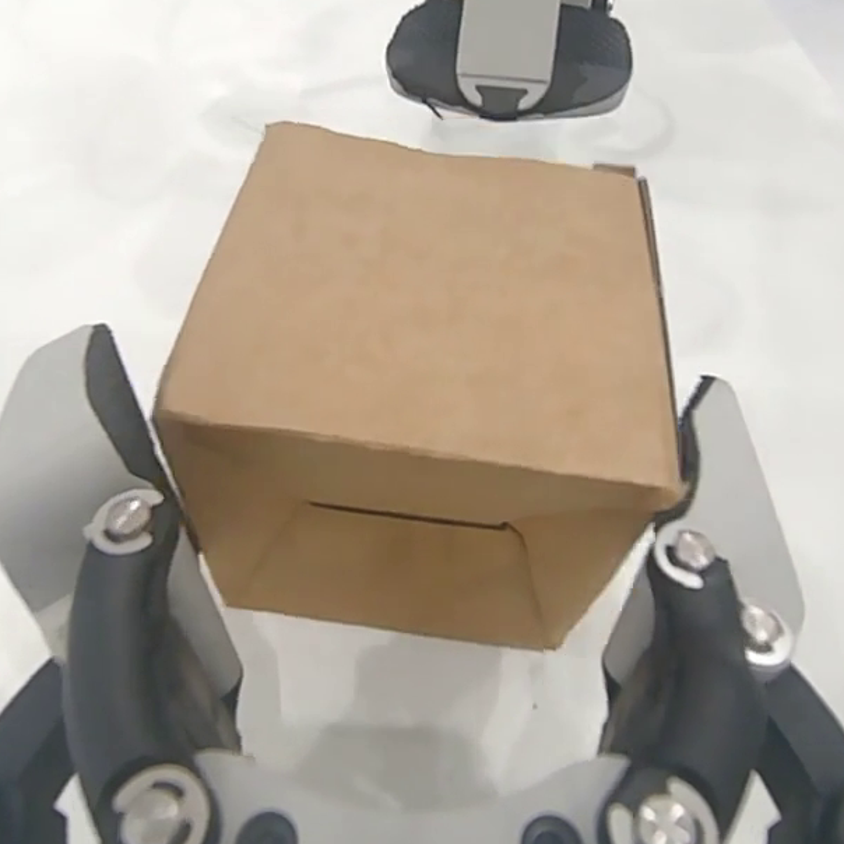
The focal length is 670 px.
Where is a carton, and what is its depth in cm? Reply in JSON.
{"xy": [425, 327], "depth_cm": 10.5}
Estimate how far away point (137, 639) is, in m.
0.073
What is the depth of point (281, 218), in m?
0.121
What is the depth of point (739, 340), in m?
0.237
